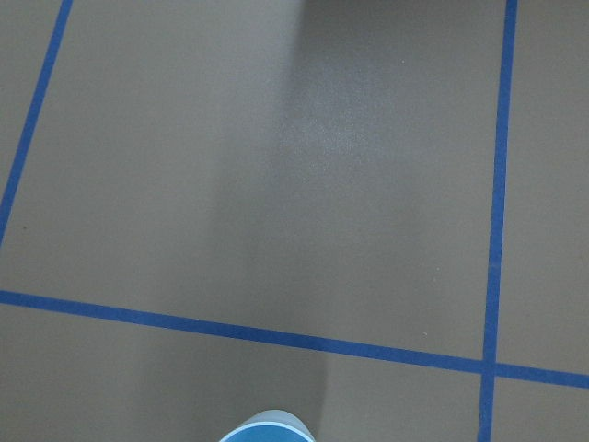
The point at column 299, row 208 appears at a camera distance of 347 millimetres.
distance from the point at column 126, row 223 to the point at column 172, row 111 is roughly 102 millimetres
The direct distance between the point at column 398, row 35 and the point at column 471, row 101 works out to 86 millimetres.
The camera is separated from the point at column 172, row 111 by 364 millimetres.
Relative to the camera, the point at column 293, row 315 sits at a depth of 331 millimetres.
